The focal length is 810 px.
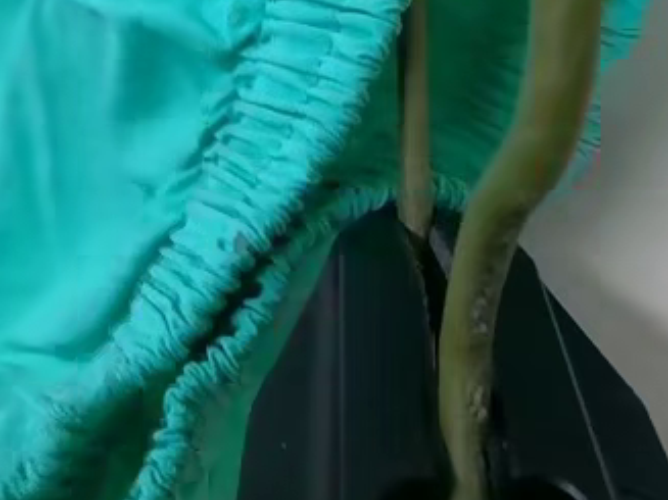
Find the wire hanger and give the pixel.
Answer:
(554, 35)

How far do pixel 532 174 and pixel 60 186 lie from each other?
0.100 meters

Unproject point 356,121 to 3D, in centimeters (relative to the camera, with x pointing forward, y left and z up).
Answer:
(8.1, -0.2, 1.3)

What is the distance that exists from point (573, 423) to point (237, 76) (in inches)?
1.95

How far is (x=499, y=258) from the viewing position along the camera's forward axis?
63 mm

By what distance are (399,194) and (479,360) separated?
0.022 metres

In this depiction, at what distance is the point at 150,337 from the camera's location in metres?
0.085

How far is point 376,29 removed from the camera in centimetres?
7.8

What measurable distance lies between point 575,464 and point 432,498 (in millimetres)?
11

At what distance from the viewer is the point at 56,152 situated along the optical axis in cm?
13.7

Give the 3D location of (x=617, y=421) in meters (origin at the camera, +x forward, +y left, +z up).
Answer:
(0.064, -0.022, -0.013)

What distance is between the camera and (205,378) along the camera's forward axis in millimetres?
83

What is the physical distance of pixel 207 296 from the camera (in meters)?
0.084

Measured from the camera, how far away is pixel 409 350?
6.6 cm

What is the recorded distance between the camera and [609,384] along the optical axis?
6.6 cm
